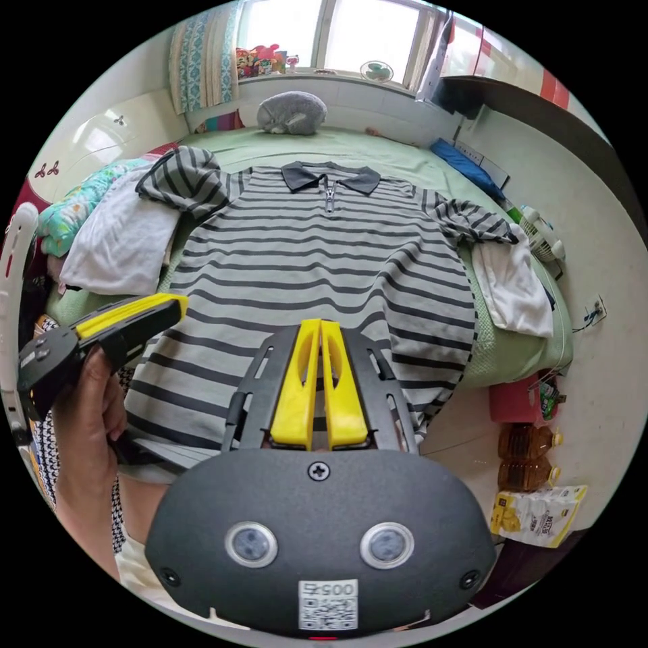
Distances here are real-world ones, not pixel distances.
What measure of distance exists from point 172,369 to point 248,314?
0.120 meters

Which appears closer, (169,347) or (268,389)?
(268,389)

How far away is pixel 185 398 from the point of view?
0.164 metres

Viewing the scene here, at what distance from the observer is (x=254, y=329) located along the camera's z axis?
0.746 feet

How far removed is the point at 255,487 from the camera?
3.9cm

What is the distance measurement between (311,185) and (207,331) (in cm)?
39.5

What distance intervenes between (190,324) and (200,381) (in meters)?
0.081

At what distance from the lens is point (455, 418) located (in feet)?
2.027

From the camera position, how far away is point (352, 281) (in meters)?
0.263

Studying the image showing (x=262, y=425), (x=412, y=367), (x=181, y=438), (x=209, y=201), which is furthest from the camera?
(x=209, y=201)

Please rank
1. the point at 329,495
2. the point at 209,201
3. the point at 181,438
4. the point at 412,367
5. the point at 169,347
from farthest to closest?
the point at 209,201, the point at 412,367, the point at 169,347, the point at 181,438, the point at 329,495

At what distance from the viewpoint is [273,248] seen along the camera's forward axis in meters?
0.288

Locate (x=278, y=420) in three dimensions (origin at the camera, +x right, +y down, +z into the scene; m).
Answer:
(-0.018, 0.034, 0.064)

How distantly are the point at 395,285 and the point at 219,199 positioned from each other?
0.376 meters

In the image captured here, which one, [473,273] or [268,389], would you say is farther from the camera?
[473,273]

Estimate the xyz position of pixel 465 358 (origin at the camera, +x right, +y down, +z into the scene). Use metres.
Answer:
(0.216, 0.046, 0.243)

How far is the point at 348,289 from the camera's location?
0.258 m

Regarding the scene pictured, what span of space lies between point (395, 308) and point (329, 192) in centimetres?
31.6

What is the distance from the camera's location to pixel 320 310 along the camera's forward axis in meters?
0.245

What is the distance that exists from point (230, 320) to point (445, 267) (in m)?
0.353

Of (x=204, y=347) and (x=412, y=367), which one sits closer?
(x=204, y=347)

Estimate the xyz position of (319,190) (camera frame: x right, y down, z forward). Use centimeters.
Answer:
(-1.6, -31.8, 36.3)

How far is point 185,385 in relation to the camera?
6.69 inches
